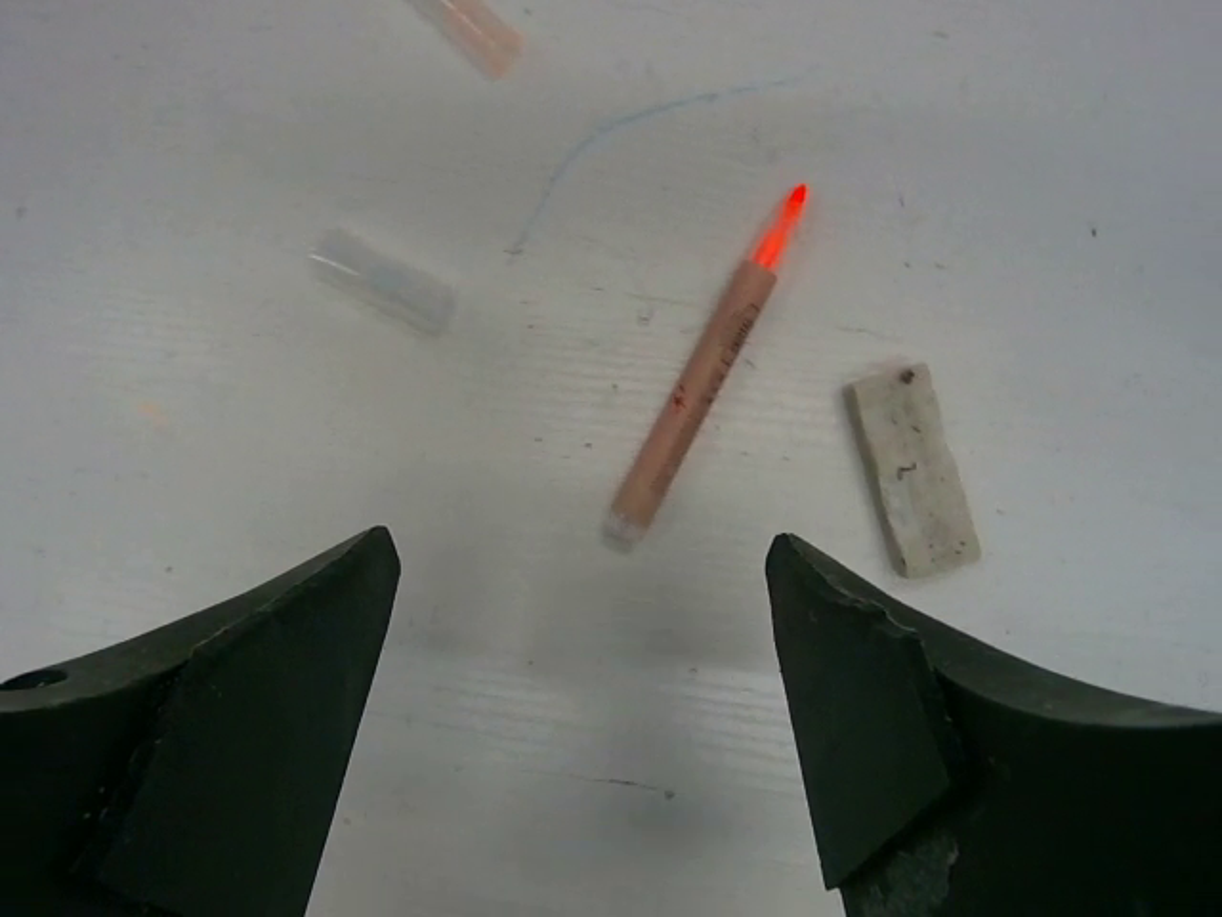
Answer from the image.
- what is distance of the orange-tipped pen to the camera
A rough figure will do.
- Approximately 8 inches.
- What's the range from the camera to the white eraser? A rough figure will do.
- Approximately 8 inches.
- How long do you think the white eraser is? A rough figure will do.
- Approximately 2 inches.
